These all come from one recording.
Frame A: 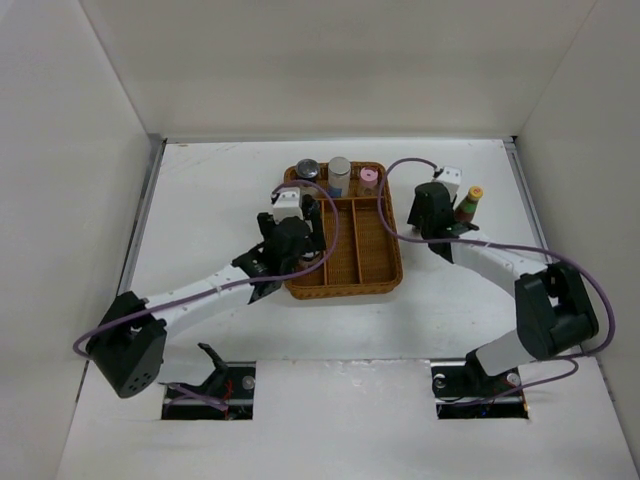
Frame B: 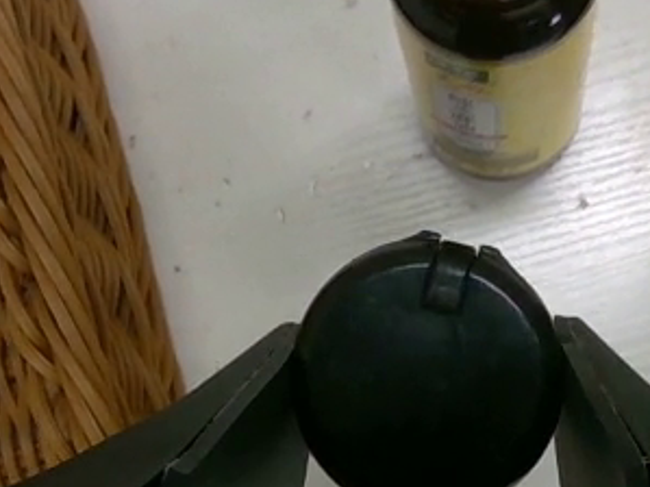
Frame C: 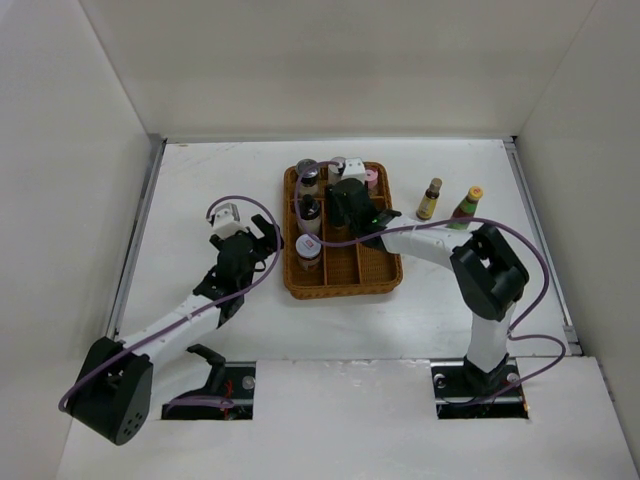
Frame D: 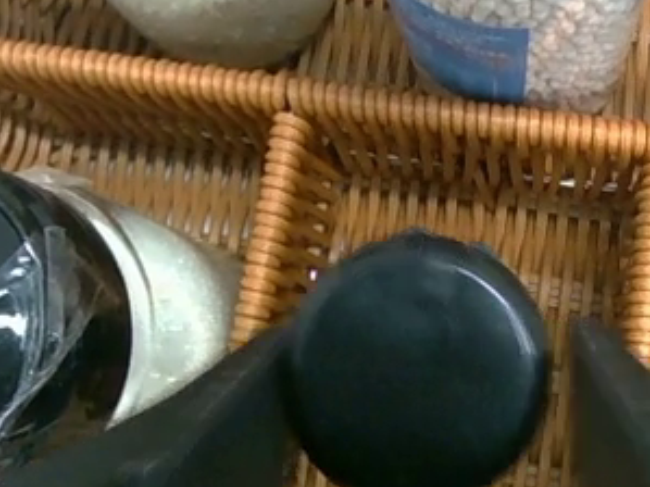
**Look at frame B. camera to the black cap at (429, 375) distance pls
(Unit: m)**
0.128

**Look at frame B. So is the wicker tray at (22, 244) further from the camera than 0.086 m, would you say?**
Yes

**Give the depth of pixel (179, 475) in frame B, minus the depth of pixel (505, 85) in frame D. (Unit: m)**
-0.092

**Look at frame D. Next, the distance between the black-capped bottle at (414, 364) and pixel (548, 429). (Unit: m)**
0.108

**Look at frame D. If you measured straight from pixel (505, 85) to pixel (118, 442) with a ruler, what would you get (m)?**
0.115

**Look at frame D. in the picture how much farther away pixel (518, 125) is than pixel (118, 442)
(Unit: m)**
0.084

